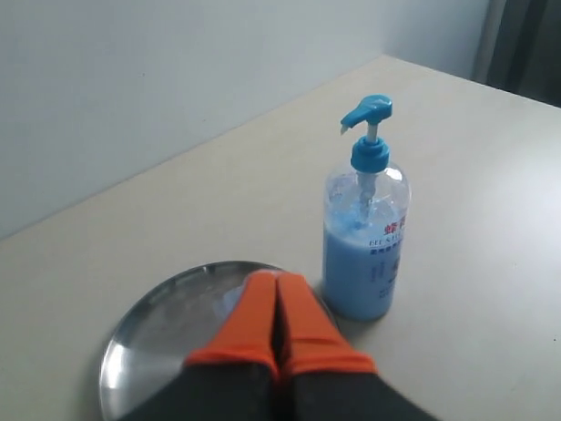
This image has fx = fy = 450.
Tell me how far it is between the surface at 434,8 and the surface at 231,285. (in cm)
96.5
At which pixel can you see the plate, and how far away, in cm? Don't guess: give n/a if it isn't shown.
150,342, 50.6 centimetres
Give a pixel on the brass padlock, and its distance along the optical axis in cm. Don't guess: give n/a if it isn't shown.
n/a
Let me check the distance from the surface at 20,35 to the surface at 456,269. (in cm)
61.1
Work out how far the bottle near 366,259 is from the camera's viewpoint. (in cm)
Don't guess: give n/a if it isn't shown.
45.9
